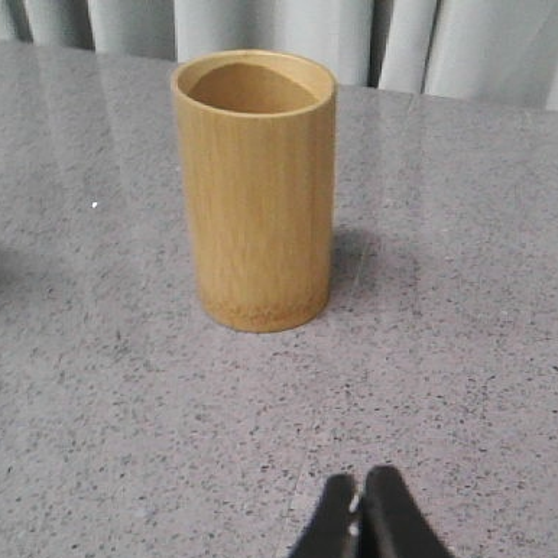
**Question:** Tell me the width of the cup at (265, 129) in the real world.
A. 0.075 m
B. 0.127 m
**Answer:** A.

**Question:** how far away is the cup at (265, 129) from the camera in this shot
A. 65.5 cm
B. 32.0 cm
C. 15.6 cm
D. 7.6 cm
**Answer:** B.

